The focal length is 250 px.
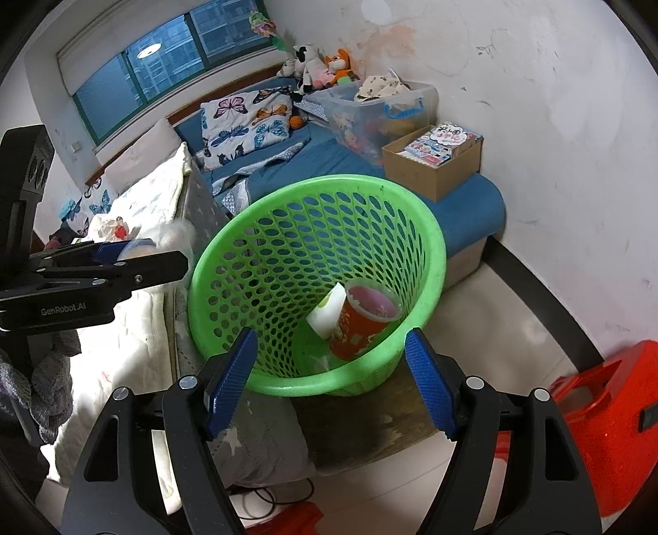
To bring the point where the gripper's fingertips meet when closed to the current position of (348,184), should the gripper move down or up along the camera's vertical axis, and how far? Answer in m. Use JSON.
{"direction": "up", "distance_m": 0.141}

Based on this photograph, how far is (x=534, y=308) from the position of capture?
2.249 ft

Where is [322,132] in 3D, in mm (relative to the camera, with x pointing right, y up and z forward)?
(-44, 698, 1205)

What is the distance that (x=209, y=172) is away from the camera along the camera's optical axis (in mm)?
1338

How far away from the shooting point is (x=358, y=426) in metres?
0.330

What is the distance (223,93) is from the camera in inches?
56.79

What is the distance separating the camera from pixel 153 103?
1522 millimetres

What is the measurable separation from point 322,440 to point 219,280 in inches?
11.19

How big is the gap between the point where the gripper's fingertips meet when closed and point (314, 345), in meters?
0.317

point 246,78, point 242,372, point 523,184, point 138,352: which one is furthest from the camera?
point 246,78

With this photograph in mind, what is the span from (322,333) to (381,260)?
15.2cm

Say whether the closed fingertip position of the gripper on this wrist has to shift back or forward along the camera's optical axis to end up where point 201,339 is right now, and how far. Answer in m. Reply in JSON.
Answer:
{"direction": "forward", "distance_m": 0.077}

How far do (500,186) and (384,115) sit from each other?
16.96 inches

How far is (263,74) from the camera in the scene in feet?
4.801

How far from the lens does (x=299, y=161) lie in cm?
99.9

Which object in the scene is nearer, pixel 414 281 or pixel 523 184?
pixel 414 281

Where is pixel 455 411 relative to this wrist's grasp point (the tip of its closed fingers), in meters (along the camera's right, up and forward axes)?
(0.038, -0.009, -0.066)

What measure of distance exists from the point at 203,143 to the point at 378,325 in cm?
162.9

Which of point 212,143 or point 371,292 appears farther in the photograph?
point 212,143

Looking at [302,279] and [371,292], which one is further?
[302,279]

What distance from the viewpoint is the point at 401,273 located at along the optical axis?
13.33 inches

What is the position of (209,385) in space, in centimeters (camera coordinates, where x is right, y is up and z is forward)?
(-4.2, -4.1, 7.3)

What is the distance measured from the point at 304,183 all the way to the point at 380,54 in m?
0.942

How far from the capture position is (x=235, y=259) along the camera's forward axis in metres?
0.321

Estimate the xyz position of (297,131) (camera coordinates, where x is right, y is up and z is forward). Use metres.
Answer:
(-0.197, 0.782, 1.325)

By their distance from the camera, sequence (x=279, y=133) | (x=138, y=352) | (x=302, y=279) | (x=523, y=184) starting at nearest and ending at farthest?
(x=138, y=352), (x=302, y=279), (x=523, y=184), (x=279, y=133)

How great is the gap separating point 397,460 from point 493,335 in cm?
50.1
